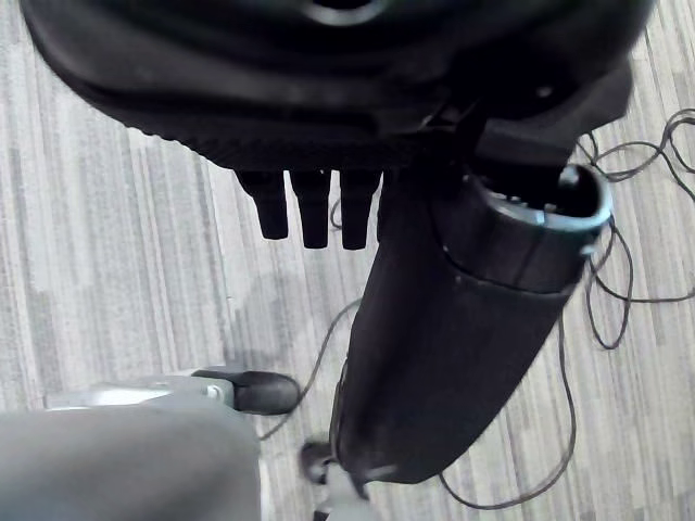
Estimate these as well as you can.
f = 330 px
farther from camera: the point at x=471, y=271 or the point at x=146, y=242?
the point at x=146, y=242
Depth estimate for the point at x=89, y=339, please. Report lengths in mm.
604 millimeters
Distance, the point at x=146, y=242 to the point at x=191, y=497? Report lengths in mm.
534 millimeters
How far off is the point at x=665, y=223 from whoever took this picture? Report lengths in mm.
722 millimeters
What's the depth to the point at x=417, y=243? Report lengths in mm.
65 millimeters
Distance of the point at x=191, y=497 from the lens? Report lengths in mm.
206 millimeters
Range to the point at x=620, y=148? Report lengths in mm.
720 millimeters
